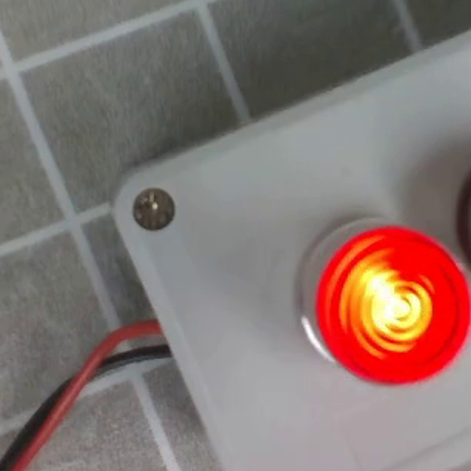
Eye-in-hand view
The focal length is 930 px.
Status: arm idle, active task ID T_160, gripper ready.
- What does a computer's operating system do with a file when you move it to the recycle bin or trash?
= It keeps the file in a holding area so it can be restored until the bin is emptied.
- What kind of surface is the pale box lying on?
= A grey surface with white grid lines
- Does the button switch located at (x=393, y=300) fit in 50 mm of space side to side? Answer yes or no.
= Yes.
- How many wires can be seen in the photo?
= Two wires can be seen.
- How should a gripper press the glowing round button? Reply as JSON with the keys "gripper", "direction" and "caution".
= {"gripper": "closed", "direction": "straight down onto the centre of the button", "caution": "press gently and stop once it clicks or bottoms out"}
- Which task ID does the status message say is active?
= T_160
